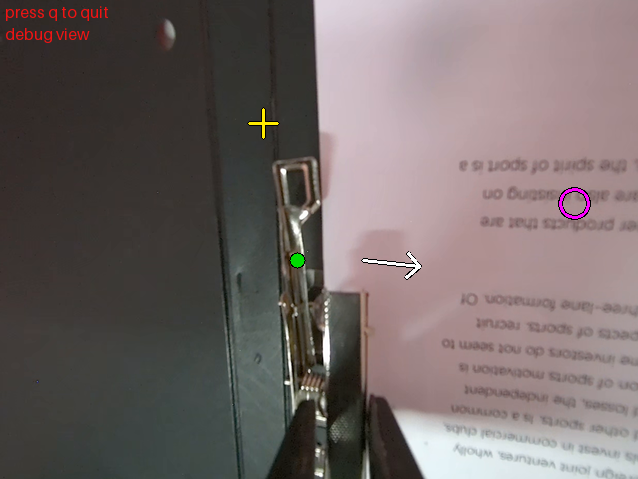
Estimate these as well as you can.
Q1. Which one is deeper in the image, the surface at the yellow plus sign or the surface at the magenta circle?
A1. The surface at the yellow plus sign

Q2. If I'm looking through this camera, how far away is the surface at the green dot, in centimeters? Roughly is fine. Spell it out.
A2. Eleven centimetres

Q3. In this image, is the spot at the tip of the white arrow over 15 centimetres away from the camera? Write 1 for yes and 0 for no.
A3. 0

